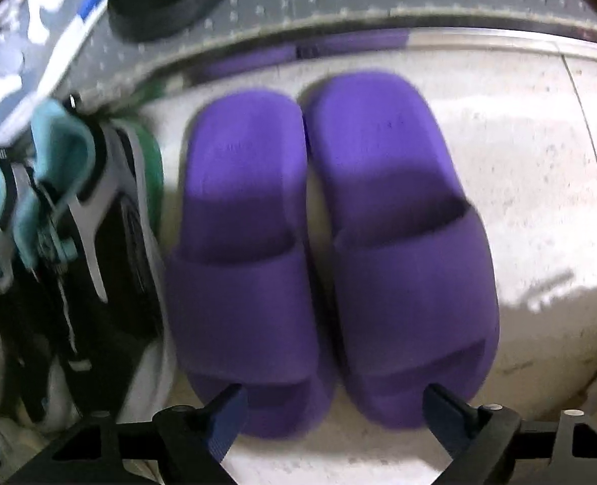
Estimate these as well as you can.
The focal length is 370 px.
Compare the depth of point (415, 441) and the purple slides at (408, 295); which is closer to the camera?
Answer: purple slides at (408, 295)
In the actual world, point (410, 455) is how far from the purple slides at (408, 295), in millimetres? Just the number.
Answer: 138
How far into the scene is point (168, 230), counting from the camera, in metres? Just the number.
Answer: 0.286
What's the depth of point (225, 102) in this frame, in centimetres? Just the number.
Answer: 26.0
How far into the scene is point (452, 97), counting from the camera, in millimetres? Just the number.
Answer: 254
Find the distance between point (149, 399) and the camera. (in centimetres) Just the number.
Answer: 23.0
